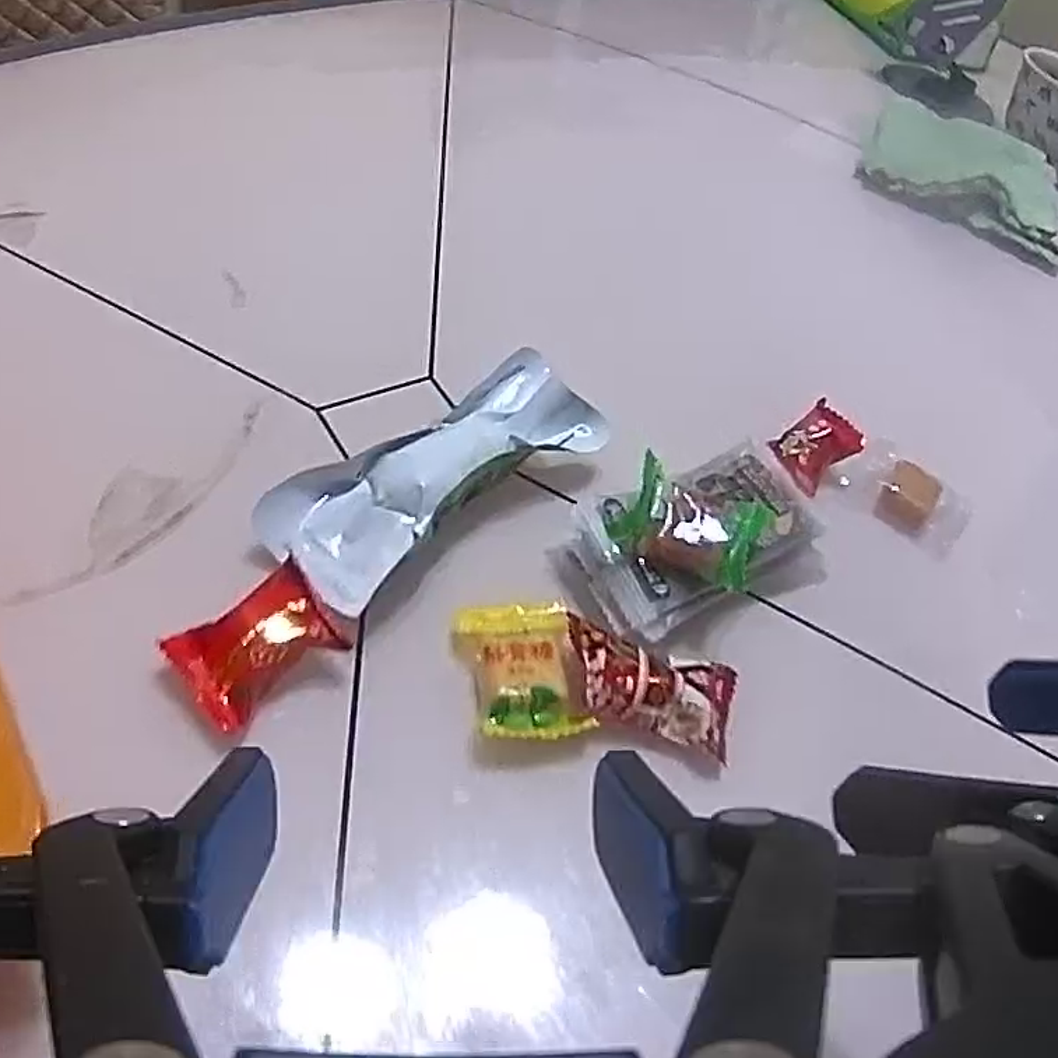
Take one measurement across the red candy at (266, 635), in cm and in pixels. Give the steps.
Physical size ≈ 4.4 cm
Endpoints: (189, 695), (315, 597)
Size in the image = √((315 − 189)² + (695 − 597)²) = 160 px
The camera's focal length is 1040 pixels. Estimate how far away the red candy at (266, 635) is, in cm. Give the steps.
Distance = focal length × physical size ÷ size in the image = 1040 × 4.4 ÷ 160 = 28.6 cm
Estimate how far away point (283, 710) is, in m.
0.282
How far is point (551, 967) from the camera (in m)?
0.241
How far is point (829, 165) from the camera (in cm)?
53.7
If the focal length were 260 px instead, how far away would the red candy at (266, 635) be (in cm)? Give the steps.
Distance = focal length × physical size ÷ size in the image = 260 × 4.4 ÷ 160 = 7.2 cm
